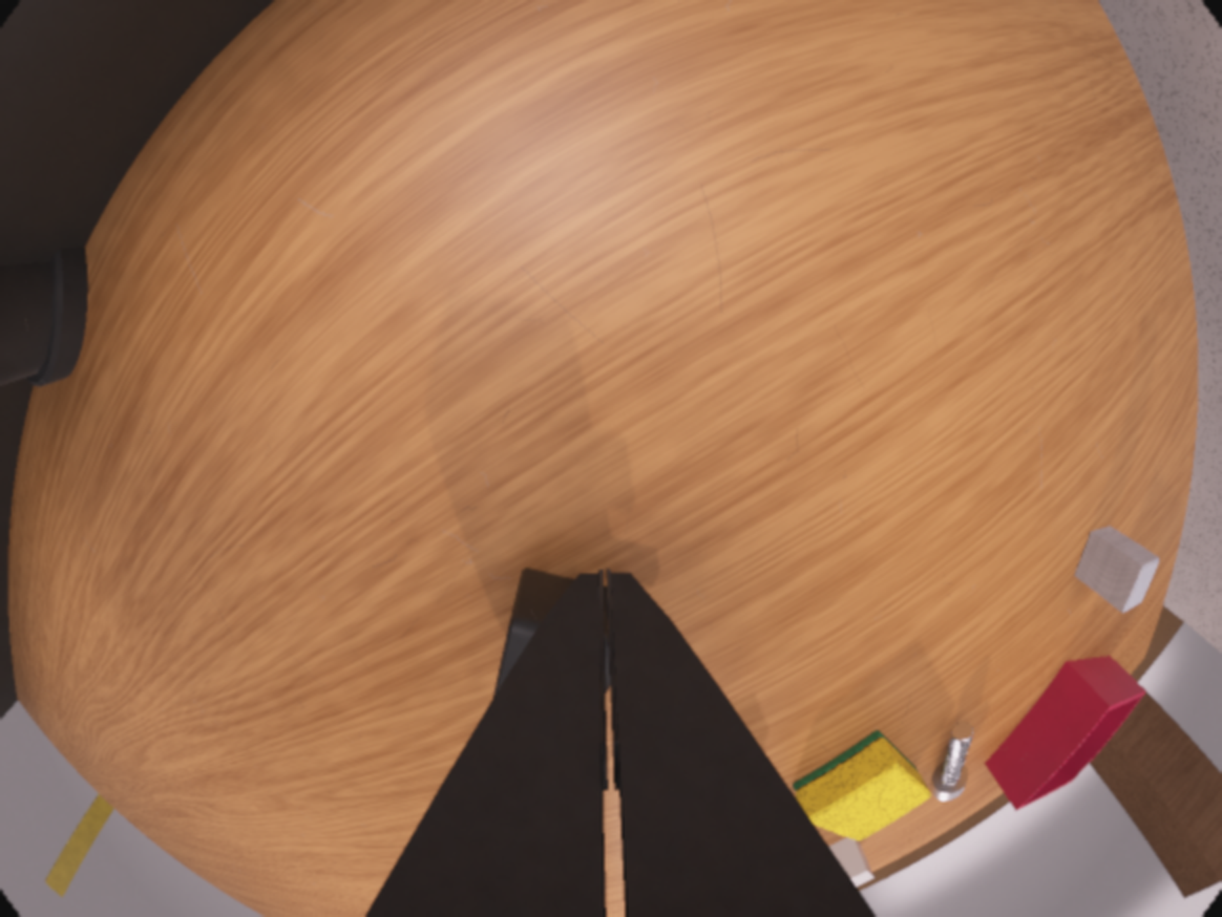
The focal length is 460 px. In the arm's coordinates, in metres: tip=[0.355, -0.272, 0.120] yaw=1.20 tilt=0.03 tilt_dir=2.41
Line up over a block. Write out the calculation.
Block: pixel (1112, 568)
Going straight down, the gripper lands at: (599, 469)
Offset right in the picture: about 0.298 m
Offset up in the picture: about -0.065 m
Picture right, in the arm's axes = (cos(yaw), sin(yaw)) = (cos(1.20), sin(1.20)) = (0.362, 0.932)
Picture up, in the arm's axes = (-sin(yaw), cos(yaw)) = (-0.932, 0.362)
Move = offset right * picture right + offset up * picture up = 0.298 * (0.362, 0.932) + (-0.065) * (-0.932, 0.362) = (0.168, 0.254) m
Goal = tip + move = (0.355, -0.272) + (0.168, 0.254) = (0.523, -0.018) m
Length of the move = sqrt(0.168^2 + 0.254^2) = 0.305 m
Already lined up (within 0.02 m)? 0.305 >= 0.02, so no
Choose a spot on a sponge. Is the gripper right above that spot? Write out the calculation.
Sponge: pixel (862, 788)
Going straight down, the gripper lands at: (599, 469)
Offset right in the picture: about 0.138 m
Offset up in the picture: about -0.184 m
Picture right, in the arm's axes = (cos(yaw), sin(yaw)) = (cos(1.20), sin(1.20)) = (0.362, 0.932)
Picture up, in the arm's axes = (-sin(yaw), cos(yaw)) = (-0.932, 0.362)
Move = offset right * picture right + offset up * picture up = 0.138 * (0.362, 0.932) + (-0.184) * (-0.932, 0.362) = (0.221, 0.062) m
Goal = tip + move = (0.355, -0.272) + (0.221, 0.062) = (0.576, -0.210) m
Length of the move = sqrt(0.221^2 + 0.062^2) = 0.230 m
Lined up (within 0.02 m)? 0.230 >= 0.02, so no
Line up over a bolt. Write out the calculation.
Bolt: pixel (951, 778)
Going straight down, the gripper lands at: (599, 469)
Offset right in the picture: about 0.245 m
Offset up in the picture: about -0.242 m
Picture right, in the arm's axes = (cos(yaw), sin(yaw)) = (cos(1.20), sin(1.20)) = (0.362, 0.932)
Picture up, in the arm's axes = (-sin(yaw), cos(yaw)) = (-0.932, 0.362)
Move = offset right * picture right + offset up * picture up = 0.245 * (0.362, 0.932) + (-0.242) * (-0.932, 0.362) = (0.314, 0.141) m
Goal = tip + move = (0.355, -0.272) + (0.314, 0.141) = (0.669, -0.131) m
Length of the move = sqrt(0.314^2 + 0.141^2) = 0.344 m
Already lined up (within 0.02 m)? 0.344 >= 0.02, so no
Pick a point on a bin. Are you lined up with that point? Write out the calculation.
Bin: pixel (1051, 723)
Going straight down, the gripper lands at: (599, 469)
Offset right in the picture: about 0.352 m
Offset up in the picture: about -0.223 m
Picture right, in the arm's axes = (cos(yaw), sin(yaw)) = (cos(1.20), sin(1.20)) = (0.362, 0.932)
Picture up, in the arm's axes = (-sin(yaw), cos(yaw)) = (-0.932, 0.362)
Move = offset right * picture right + offset up * picture up = 0.352 * (0.362, 0.932) + (-0.223) * (-0.932, 0.362) = (0.335, 0.247) m
Goal = tip + move = (0.355, -0.272) + (0.335, 0.247) = (0.690, -0.025) m
Length of the move = sqrt(0.335^2 + 0.247^2) = 0.416 m
Lined up (within 0.02 m)? 0.416 >= 0.02, so no
